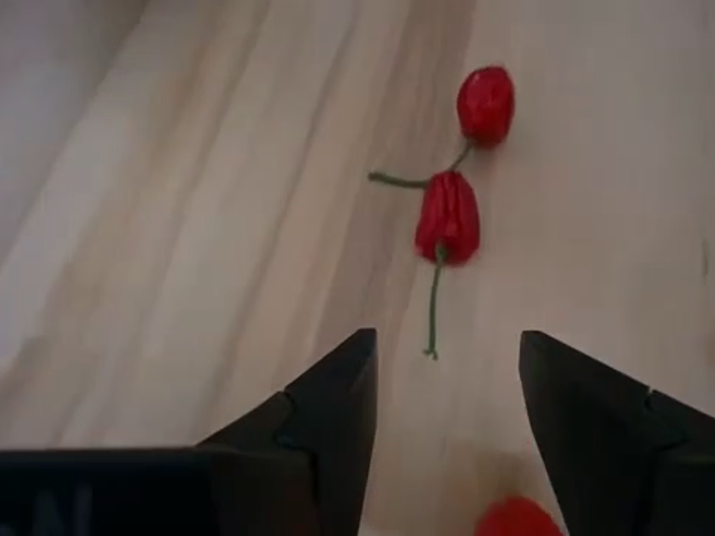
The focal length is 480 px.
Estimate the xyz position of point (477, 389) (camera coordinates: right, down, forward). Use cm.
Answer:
(3.6, 3.6, 14.1)

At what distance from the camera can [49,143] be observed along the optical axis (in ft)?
0.65

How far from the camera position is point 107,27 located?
22.5 centimetres

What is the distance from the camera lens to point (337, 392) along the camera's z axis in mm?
75

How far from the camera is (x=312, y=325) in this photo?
155mm

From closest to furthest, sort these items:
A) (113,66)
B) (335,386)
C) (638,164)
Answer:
(335,386) → (638,164) → (113,66)

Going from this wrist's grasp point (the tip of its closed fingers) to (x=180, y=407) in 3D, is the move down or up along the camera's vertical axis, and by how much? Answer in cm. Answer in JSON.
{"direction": "down", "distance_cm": 2.2}

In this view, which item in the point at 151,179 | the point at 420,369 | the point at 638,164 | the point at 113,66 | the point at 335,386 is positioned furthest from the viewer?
the point at 113,66

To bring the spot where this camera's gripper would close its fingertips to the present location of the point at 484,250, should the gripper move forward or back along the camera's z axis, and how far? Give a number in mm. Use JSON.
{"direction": "forward", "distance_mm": 51}

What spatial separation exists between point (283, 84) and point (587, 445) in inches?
6.95

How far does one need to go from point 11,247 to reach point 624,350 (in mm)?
209

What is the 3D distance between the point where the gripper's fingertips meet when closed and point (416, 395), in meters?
0.04

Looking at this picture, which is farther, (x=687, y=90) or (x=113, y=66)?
(x=113, y=66)

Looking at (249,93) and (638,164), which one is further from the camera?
(249,93)

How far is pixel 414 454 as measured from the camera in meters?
0.14

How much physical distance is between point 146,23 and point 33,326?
141mm

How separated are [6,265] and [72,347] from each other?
0.140 ft

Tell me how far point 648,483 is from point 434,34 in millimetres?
194

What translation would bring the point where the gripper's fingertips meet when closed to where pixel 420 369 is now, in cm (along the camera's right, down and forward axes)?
(-0.2, 1.1, 3.8)

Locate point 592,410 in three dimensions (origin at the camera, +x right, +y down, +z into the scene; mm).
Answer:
(36, 22, 70)

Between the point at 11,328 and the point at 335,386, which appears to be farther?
the point at 11,328

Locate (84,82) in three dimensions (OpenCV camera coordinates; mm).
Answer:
(-113, -77, 212)

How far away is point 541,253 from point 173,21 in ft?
0.62

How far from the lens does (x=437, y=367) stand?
145mm

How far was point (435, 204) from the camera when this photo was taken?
6.11 inches

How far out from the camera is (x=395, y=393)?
14.3cm

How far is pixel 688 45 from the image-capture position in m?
0.19
